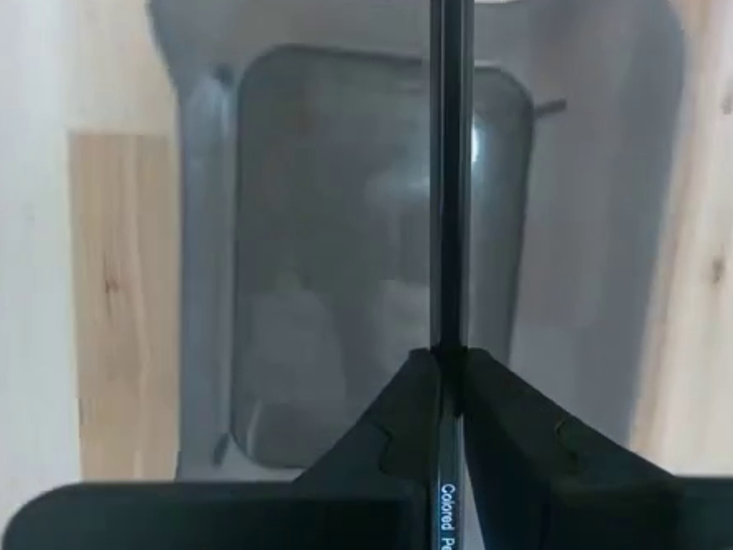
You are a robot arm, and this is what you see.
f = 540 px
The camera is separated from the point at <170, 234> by 0.214 m.
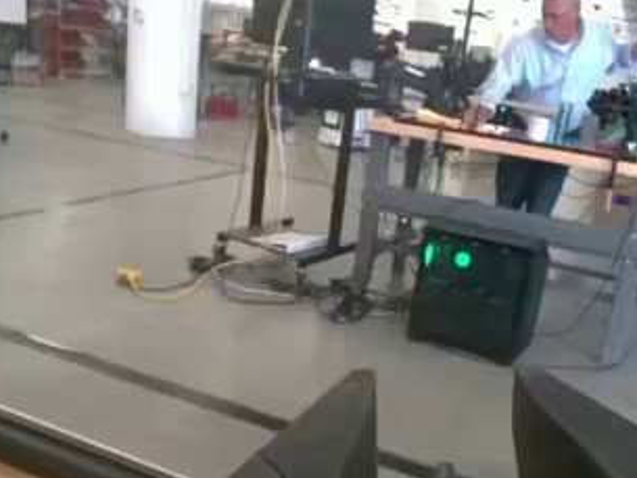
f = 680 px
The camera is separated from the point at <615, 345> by 2.688 m.
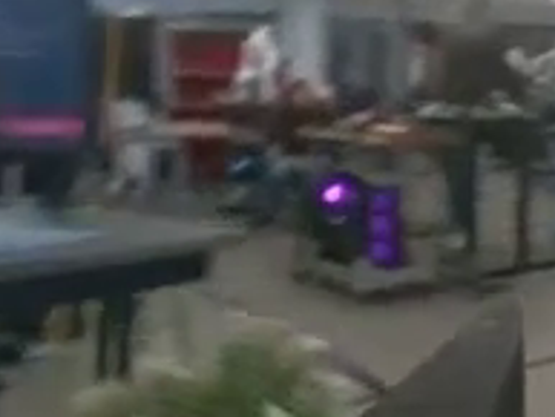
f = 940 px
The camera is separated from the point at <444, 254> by 5.166 m.
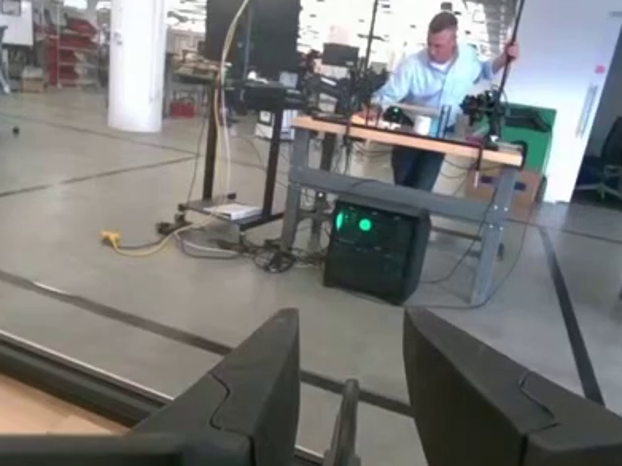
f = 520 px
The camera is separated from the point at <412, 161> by 3.081 m.
